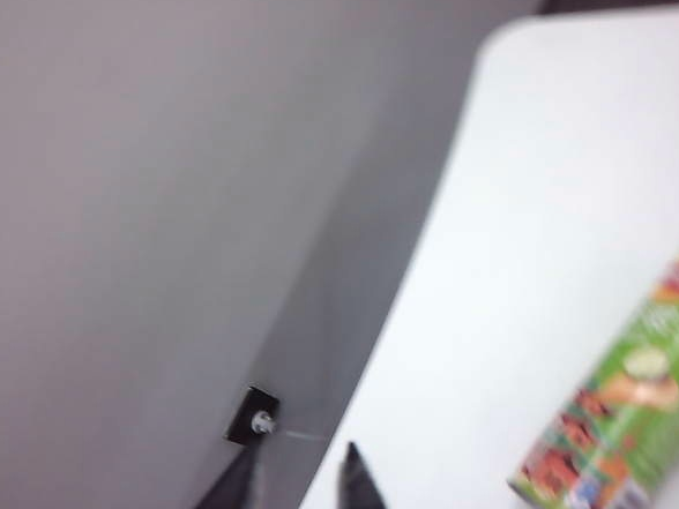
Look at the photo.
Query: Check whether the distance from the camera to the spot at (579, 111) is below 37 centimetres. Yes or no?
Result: no
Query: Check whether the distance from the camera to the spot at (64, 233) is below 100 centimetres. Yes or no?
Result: yes
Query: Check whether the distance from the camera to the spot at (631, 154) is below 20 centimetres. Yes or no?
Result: no
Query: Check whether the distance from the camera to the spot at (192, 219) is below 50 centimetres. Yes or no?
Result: no
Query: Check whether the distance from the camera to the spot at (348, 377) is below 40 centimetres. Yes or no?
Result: no
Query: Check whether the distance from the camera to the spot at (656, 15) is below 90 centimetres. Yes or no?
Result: yes
